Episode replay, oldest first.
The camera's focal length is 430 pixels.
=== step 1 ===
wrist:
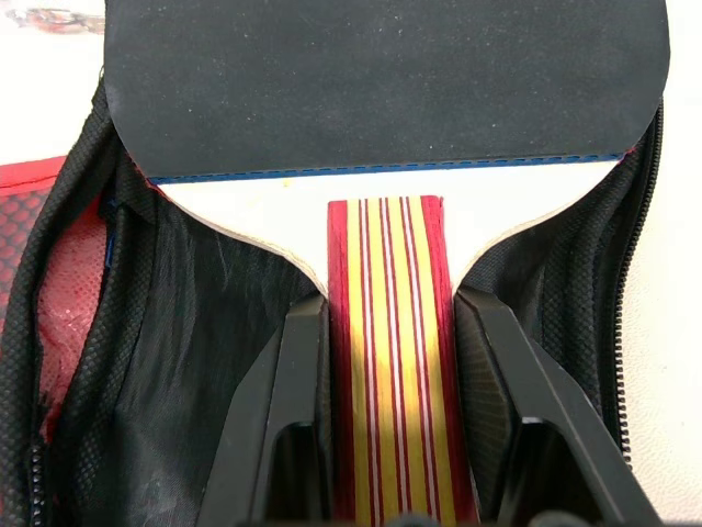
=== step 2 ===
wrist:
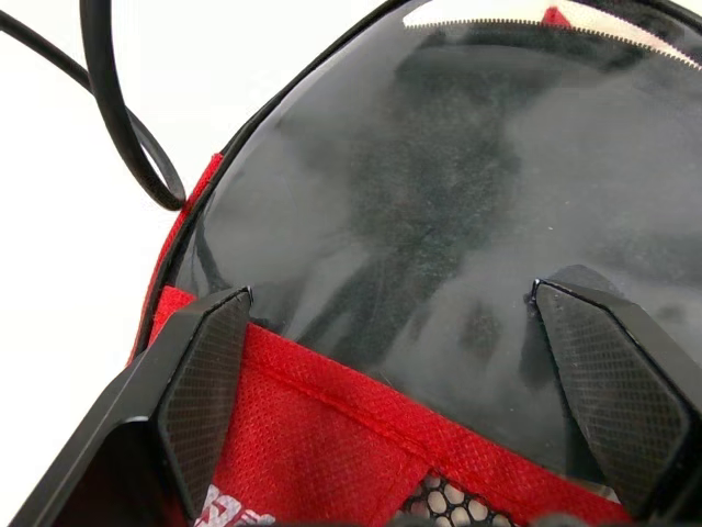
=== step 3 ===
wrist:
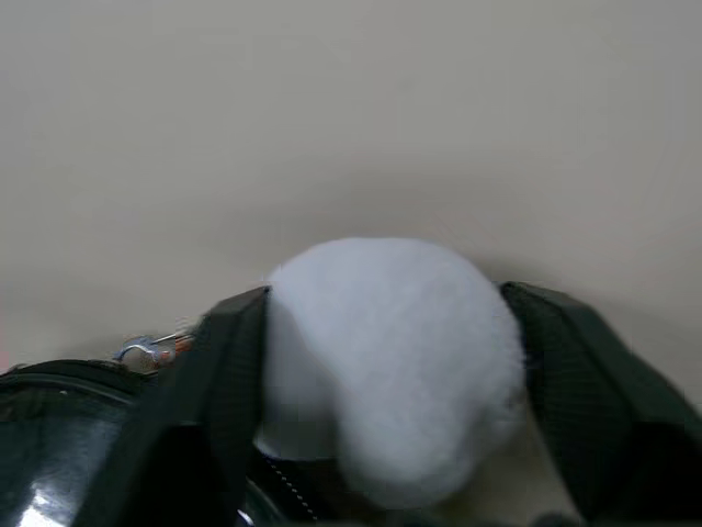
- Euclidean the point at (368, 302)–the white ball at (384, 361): 11 mm
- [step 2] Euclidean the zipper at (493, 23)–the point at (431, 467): 134 mm
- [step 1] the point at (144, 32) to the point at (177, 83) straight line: 20 mm
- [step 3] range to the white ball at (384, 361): 77 mm
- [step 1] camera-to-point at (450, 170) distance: 103 mm
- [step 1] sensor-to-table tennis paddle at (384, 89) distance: 109 mm
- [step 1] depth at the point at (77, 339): 112 mm
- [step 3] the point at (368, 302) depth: 80 mm
